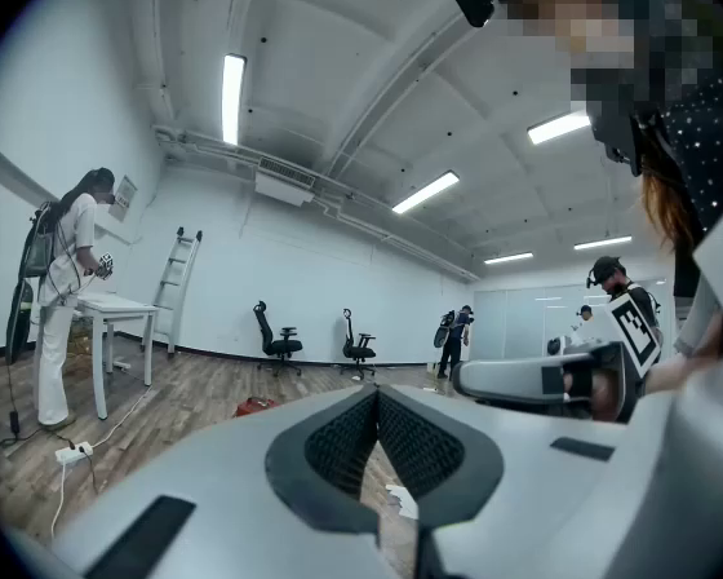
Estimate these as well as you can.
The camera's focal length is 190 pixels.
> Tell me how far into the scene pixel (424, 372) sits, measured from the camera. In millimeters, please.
~4246 mm
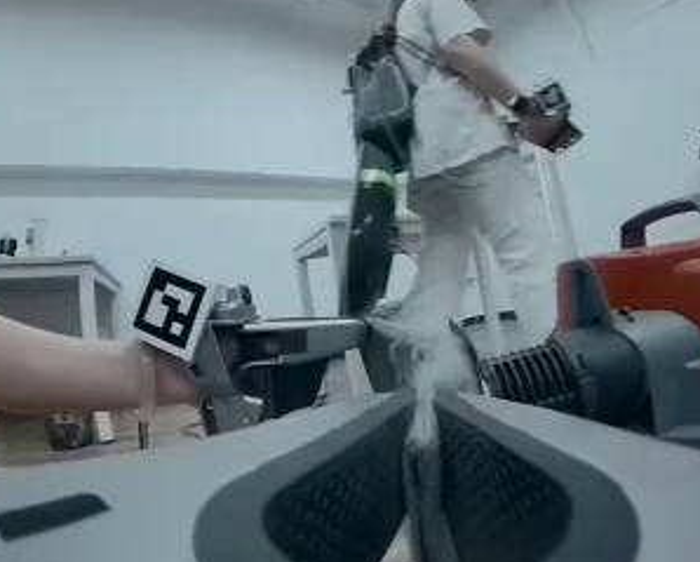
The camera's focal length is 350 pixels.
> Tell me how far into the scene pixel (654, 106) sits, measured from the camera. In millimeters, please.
~1848 mm
